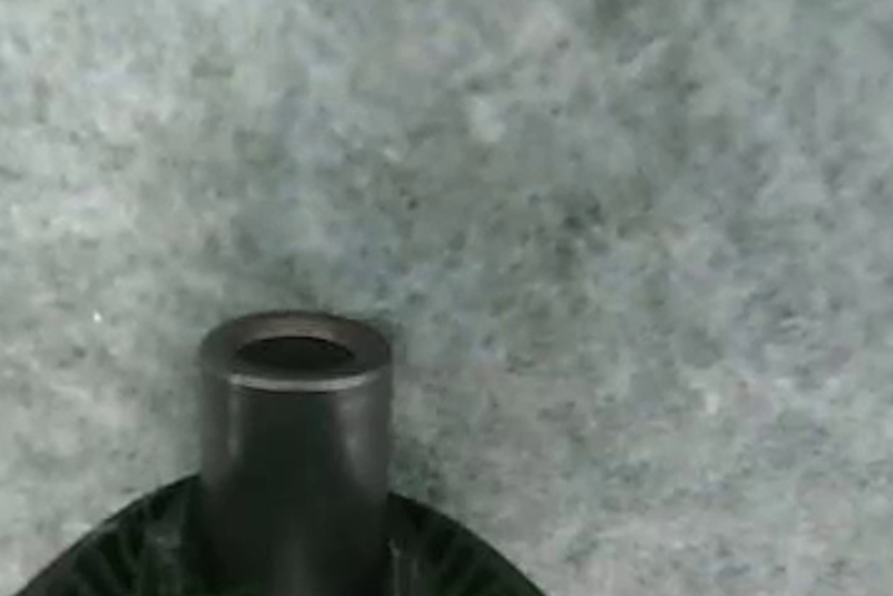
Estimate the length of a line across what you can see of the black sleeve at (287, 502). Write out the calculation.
Physical size: about 1.8 cm
Endpoints: (204, 507), (388, 498)
Size in the image = sqrt((388 - 204)^2 + (507 - 498)^2) = 184 px
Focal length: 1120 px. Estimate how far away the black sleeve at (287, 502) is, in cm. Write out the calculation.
Depth = focal length * physical size / size in the image = 1120 * 1.8 / 184 = 11.0 cm
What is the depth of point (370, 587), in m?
0.112
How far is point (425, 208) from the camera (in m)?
0.111
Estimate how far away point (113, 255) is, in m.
0.114
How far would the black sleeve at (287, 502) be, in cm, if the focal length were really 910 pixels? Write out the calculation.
Depth = focal length * physical size / size in the image = 910 * 1.8 / 184 = 8.9 cm
